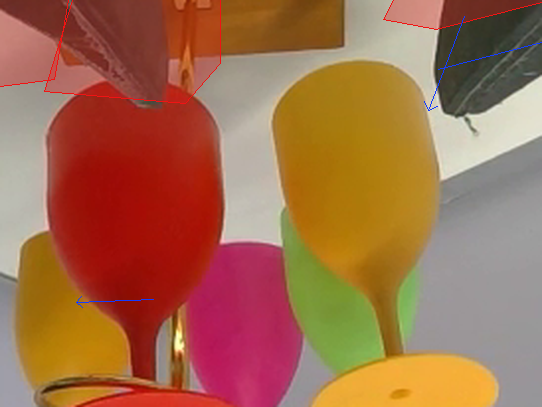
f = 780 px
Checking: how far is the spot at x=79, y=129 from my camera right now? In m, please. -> 0.338 m.
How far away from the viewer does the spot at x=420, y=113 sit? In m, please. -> 0.380 m.
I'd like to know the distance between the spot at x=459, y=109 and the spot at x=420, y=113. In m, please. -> 0.248 m.
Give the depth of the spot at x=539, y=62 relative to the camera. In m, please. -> 0.111 m.
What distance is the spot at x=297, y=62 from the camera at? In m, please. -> 0.611 m.
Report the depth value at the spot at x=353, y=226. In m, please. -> 0.344 m.
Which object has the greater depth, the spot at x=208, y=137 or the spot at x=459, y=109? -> The spot at x=208, y=137.
